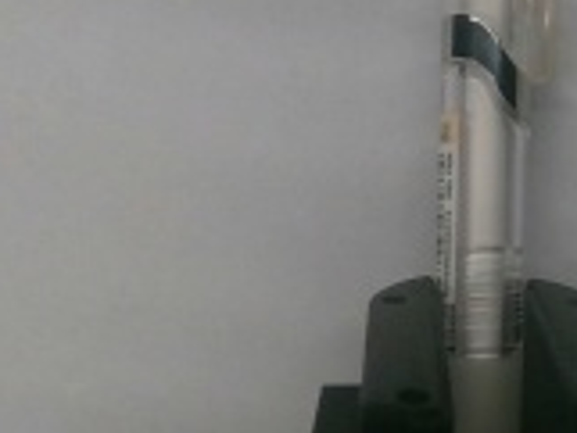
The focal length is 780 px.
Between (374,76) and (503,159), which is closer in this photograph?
(503,159)

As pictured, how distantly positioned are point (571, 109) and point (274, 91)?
1.66 inches

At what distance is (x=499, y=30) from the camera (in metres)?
0.08

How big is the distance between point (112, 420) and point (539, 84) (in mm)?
80

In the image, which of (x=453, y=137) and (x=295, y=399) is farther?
(x=295, y=399)

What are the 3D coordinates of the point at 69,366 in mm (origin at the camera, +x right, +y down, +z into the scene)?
(-33, 23, 124)

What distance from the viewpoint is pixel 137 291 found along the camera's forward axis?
121mm

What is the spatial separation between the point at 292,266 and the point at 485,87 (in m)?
0.04

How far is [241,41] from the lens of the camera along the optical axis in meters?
0.12

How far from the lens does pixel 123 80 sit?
0.12 metres

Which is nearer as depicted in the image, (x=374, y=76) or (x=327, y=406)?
(x=327, y=406)

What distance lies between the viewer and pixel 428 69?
0.362 feet

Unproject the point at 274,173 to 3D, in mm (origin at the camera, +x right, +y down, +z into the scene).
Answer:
(-2, -6, 116)

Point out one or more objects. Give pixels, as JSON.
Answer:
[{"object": "clear pen", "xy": [474, 137]}]

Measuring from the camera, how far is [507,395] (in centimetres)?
8.1

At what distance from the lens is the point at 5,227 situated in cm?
12.8

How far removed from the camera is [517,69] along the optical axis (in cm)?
8.3

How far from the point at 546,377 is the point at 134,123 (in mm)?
75
